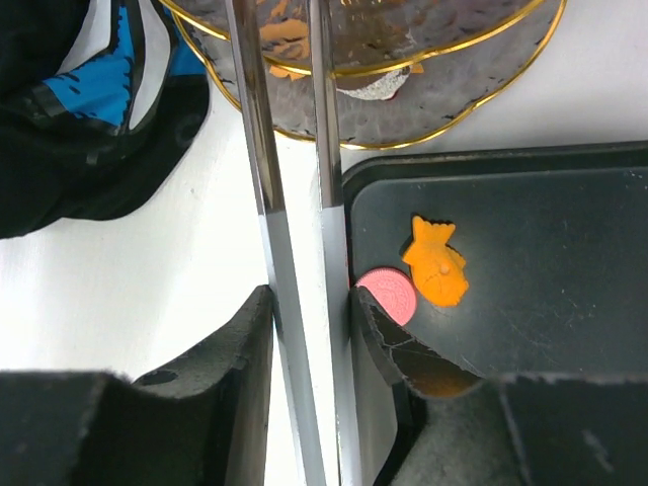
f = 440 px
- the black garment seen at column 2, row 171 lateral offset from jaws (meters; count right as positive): -0.187
